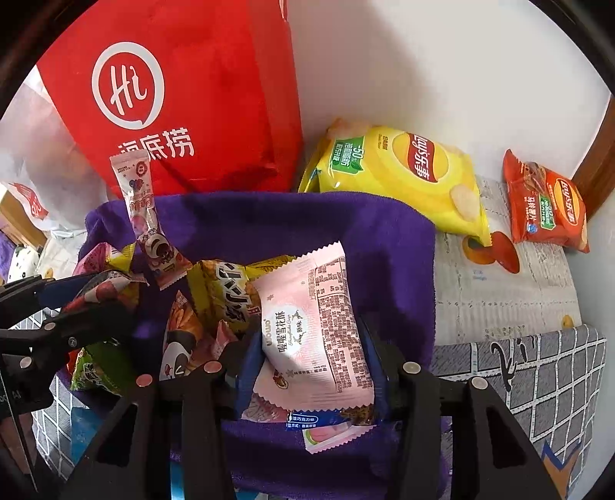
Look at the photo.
**Question:** Compute the depth of the spot at pixel (365, 78) in camera coordinates.
**Answer:** The camera is 18.5 cm from the spot at pixel (365, 78).

**Question:** How much distance separates the camera from the spot at pixel (253, 207)?
**Answer:** The camera is 18.9 cm from the spot at pixel (253, 207).

**Question:** Is the distance from the camera to the spot at pixel (283, 393) smaller than the distance from the camera to the spot at pixel (471, 227)? Return a boolean.
**Answer:** true

**Question:** Which sits further from the lens, the spot at pixel (315, 161) or the spot at pixel (356, 349)?
**Answer:** That would be the spot at pixel (315, 161).

**Question:** Camera distance of the spot at pixel (272, 130)?
**Answer:** Close to 14.3 cm.

**Question:** The spot at pixel (356, 349) and the spot at pixel (283, 393): distance?
**Answer:** Straight line: 3.8 cm.

